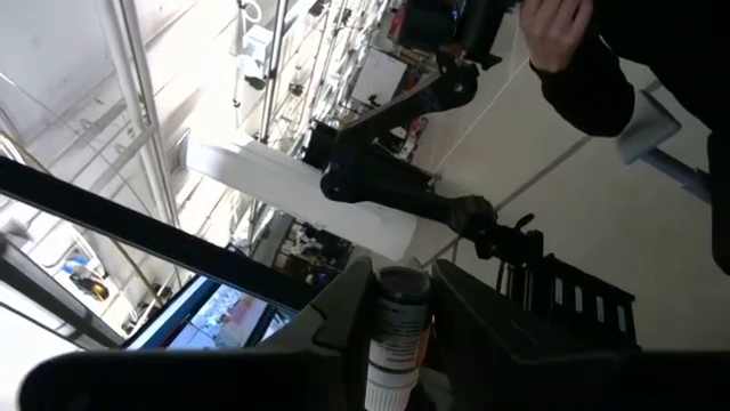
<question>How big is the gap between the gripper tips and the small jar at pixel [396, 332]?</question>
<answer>2 cm</answer>
